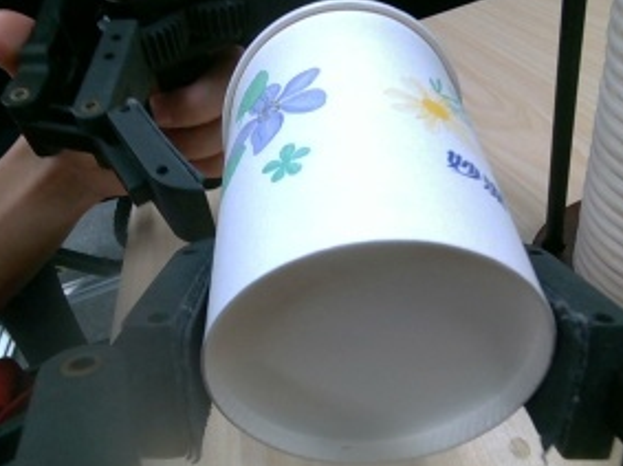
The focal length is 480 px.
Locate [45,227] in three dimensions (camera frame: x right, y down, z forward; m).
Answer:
(-0.148, -0.003, 0.265)

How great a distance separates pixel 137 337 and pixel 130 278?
0.699ft

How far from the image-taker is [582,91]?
0.973 feet

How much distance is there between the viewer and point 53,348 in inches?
18.55

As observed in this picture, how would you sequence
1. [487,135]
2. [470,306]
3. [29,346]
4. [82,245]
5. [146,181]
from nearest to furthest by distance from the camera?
[470,306], [146,181], [487,135], [29,346], [82,245]

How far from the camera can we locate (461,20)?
1.446ft

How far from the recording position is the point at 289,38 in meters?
0.092

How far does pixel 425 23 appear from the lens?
46.3cm

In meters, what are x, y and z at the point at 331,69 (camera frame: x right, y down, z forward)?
(0.003, -0.027, 0.081)

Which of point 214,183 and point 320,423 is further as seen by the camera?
point 214,183

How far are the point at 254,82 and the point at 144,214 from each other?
0.792ft

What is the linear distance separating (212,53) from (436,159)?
0.498 ft

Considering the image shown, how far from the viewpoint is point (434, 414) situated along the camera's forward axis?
2.96 inches

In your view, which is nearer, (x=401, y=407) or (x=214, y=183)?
(x=401, y=407)

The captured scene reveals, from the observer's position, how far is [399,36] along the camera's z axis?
0.092m

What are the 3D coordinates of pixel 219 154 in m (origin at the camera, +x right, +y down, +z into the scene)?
(-0.042, -0.036, 0.220)

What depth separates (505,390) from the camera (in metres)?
0.072

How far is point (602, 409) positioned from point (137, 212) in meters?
0.295

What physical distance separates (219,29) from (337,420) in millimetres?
150

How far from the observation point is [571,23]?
5.54 inches

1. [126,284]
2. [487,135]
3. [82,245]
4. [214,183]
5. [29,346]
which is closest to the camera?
[214,183]

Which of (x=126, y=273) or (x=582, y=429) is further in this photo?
(x=126, y=273)

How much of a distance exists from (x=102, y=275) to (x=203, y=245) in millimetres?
1216
